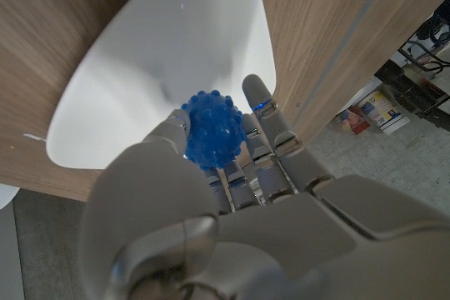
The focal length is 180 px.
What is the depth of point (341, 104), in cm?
60.5
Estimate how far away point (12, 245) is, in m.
1.006
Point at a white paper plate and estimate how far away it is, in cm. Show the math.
Pixel: (157, 75)
Edges: (56, 107), (267, 26)
Apparent span = √((267 − 56)² + (107 − 26)²) = 226 px
Real span ≈ 17.7 cm
Distance from the camera = focal length × real span / apparent span = 180 × 17.7 / 226 = 14.1 cm
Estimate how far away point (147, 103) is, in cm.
17.1
